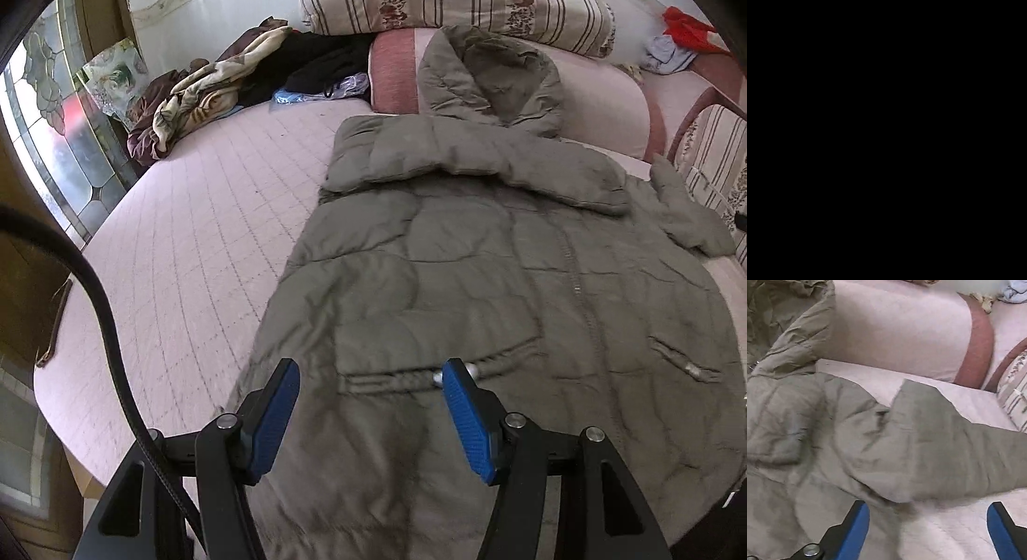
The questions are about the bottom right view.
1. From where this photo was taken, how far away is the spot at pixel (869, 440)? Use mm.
293 mm
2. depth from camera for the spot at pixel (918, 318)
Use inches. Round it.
21 in
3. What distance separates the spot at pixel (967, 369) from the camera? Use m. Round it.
0.60 m
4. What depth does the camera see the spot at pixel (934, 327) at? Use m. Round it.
0.54 m
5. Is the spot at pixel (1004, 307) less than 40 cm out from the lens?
No
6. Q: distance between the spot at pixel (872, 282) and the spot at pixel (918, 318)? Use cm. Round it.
15 cm
